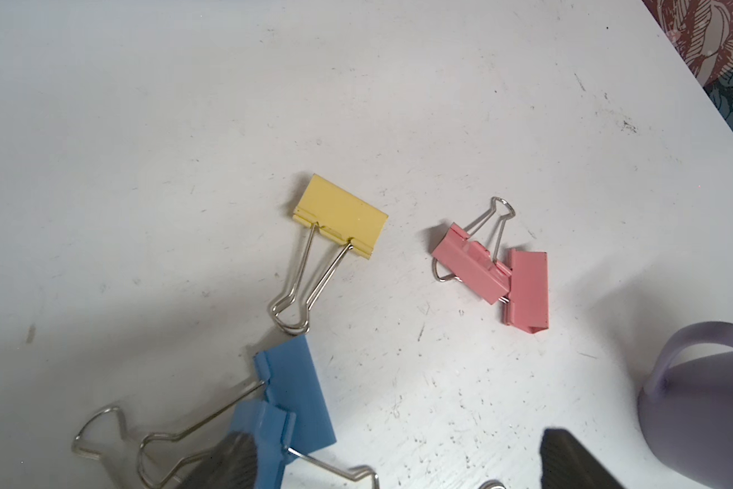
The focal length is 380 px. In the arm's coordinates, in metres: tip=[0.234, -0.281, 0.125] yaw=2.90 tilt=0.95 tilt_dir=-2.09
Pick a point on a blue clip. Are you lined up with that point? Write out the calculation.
Blue clip: at (292, 393)
Where the gripper would land if it went straight down: (326, 430)
Error right in the picture: about -0.016 m
Error up in the picture: about 0.015 m
Picture right, in the arm's axes = (cos(yaw), sin(yaw)) = (cos(2.90), sin(2.90)) = (-0.971, 0.239)
Picture up, in the arm's axes = (-sin(yaw), cos(yaw)) = (-0.239, -0.971)
Move = error right * picture right + error up * picture up = -0.016 * (-0.971, 0.239) + 0.015 * (-0.239, -0.971) = (0.012, -0.018) m
Target = tip + move = (0.234, -0.281) + (0.012, -0.018) = (0.246, -0.299) m
Length of the move = sqrt(0.012^2 + (-0.018)^2) = 0.022 m
Lined up (within 0.02 m)? 0.022 >= 0.02, so no
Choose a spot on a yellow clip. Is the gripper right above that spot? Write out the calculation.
Yellow clip: at (352, 221)
Where the gripper would land if it went straight down: (326, 430)
Error right in the picture: about 0.007 m
Error up in the picture: about 0.104 m
Picture right, in the arm's axes = (cos(yaw), sin(yaw)) = (cos(2.90), sin(2.90)) = (-0.971, 0.239)
Picture up, in the arm's axes = (-sin(yaw), cos(yaw)) = (-0.239, -0.971)
Move = error right * picture right + error up * picture up = 0.007 * (-0.971, 0.239) + 0.104 * (-0.239, -0.971) = (-0.032, -0.099) m
Target = tip + move = (0.234, -0.281) + (-0.032, -0.099) = (0.202, -0.380) m
Length of the move = sqrt((-0.032)^2 + (-0.099)^2) = 0.104 m
Lined up (within 0.02 m)? 0.104 >= 0.02, so no
